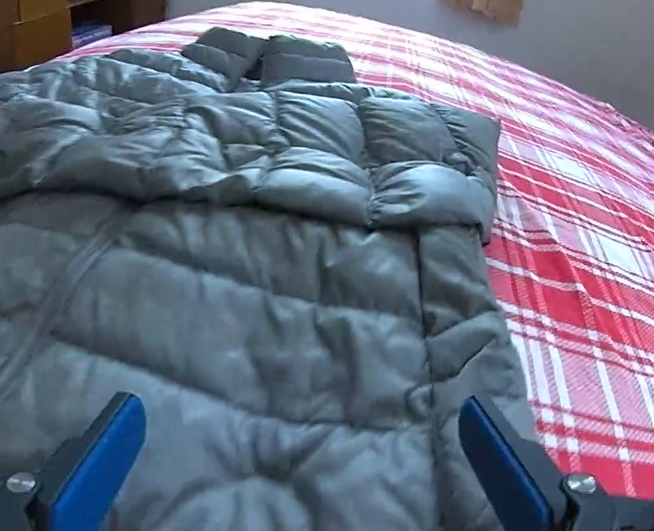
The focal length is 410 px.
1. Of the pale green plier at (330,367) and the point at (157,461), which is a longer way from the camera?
not in view
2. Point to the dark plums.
not in frame
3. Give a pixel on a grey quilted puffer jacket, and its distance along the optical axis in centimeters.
(211,297), 17.0 cm
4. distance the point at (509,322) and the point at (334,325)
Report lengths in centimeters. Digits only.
10.2
